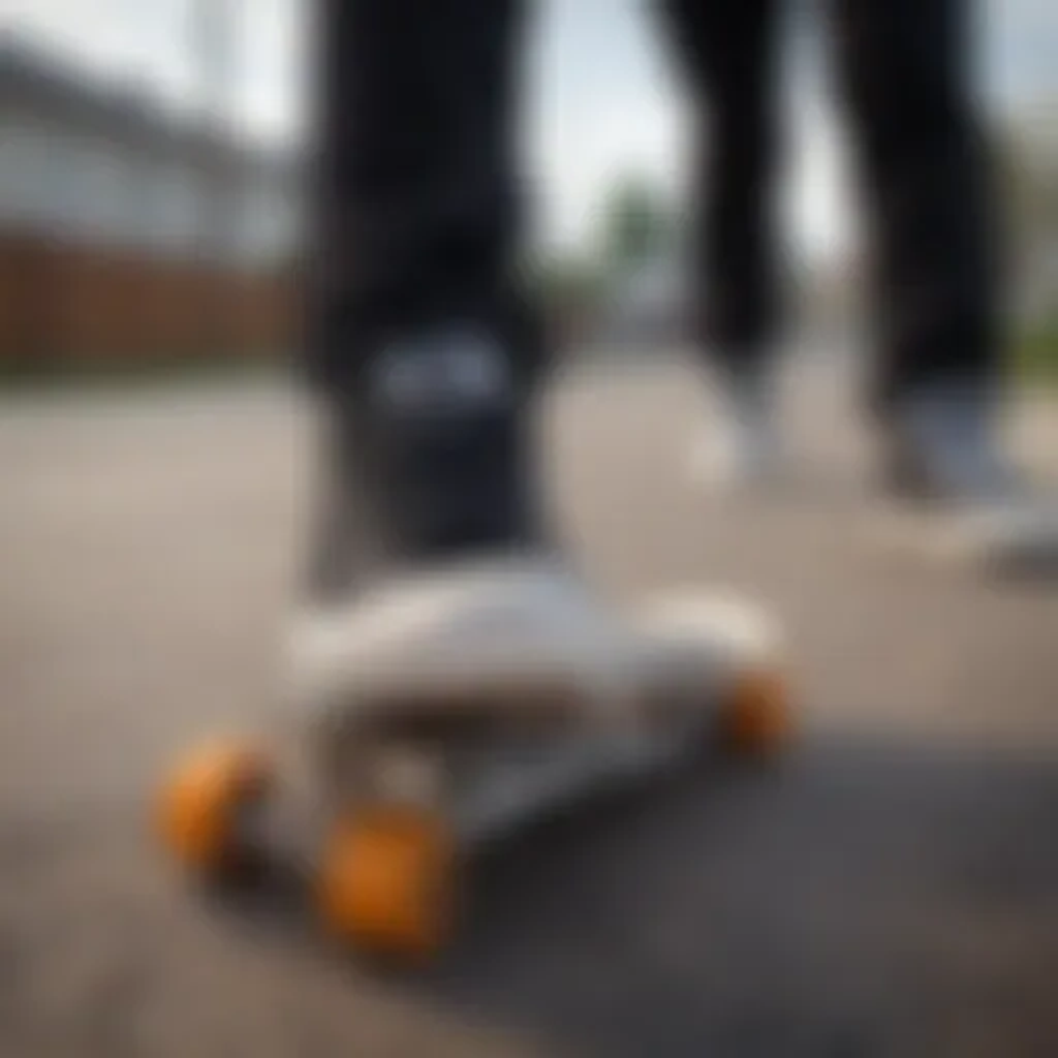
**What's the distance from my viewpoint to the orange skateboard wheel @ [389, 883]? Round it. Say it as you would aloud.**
Four feet.

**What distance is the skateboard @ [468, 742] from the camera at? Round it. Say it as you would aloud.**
Four feet.

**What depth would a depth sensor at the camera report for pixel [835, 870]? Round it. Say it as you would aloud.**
Four feet.

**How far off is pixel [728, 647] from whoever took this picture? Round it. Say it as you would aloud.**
Five feet.

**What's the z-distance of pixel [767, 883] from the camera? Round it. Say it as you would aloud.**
Four feet.

